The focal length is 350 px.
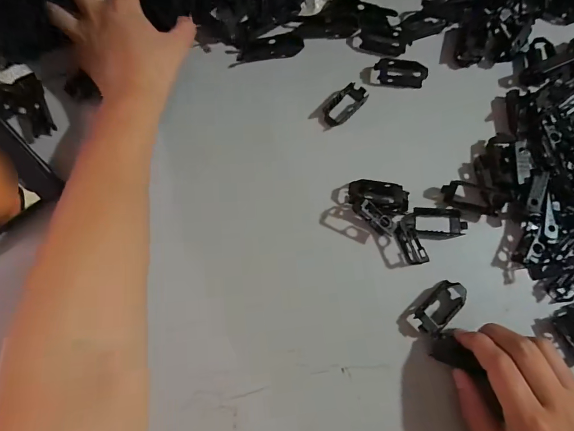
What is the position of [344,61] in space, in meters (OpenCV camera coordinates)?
(0.058, -0.154, 0.353)

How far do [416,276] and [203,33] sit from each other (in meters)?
0.312

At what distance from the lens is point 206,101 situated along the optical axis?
33.9 cm

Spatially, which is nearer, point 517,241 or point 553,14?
point 517,241

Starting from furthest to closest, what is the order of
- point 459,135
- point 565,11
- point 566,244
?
point 459,135, point 565,11, point 566,244

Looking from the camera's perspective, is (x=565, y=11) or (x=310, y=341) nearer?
(x=310, y=341)

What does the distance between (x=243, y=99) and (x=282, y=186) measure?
0.093 metres

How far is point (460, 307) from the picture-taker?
0.940 feet

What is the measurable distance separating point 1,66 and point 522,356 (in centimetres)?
50.7

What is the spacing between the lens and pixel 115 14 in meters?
0.288

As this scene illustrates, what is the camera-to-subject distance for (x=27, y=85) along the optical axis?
0.339 metres

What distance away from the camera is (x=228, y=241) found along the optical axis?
1.112ft

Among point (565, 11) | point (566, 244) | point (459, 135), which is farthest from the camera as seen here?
point (459, 135)

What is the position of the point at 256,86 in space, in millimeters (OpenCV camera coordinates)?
(-31, -128, 349)

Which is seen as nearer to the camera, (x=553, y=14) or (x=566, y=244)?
(x=566, y=244)

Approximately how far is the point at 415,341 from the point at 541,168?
18.8 cm

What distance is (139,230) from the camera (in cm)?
24.3

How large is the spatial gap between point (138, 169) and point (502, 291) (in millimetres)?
309

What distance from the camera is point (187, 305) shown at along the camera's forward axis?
1.020 ft

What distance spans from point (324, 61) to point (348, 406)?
1.042 feet

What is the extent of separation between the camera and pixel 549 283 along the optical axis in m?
0.296

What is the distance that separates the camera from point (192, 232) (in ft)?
1.081

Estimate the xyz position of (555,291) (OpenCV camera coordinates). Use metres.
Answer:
(0.226, 0.063, 0.295)
